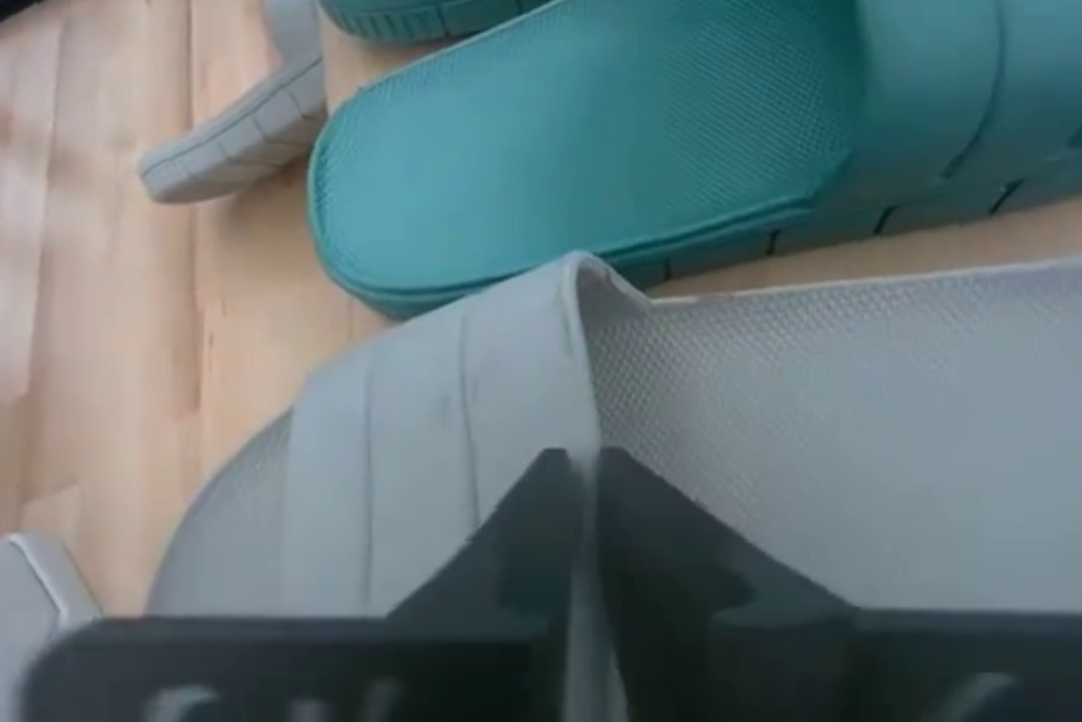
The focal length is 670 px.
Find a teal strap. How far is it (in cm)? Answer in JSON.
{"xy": [930, 35], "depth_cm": 12.1}
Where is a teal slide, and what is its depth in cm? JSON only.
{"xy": [688, 126], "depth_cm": 16.5}
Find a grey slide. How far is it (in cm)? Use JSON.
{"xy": [235, 149], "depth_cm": 37.6}
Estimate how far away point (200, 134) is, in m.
0.378
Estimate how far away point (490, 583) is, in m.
0.062
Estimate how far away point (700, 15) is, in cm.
17.4
